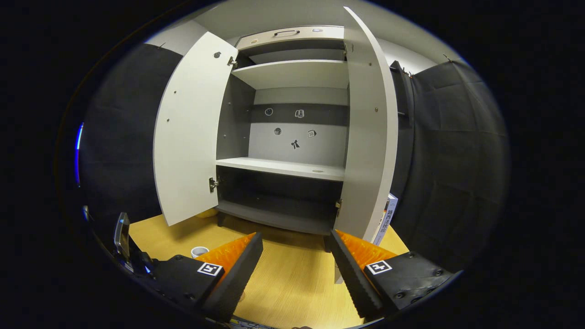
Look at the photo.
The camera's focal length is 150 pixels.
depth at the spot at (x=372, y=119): 19.3 cm
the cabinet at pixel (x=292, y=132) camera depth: 68.2 cm
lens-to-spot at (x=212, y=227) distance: 61.7 cm
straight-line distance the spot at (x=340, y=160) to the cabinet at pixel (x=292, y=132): 27.1 cm
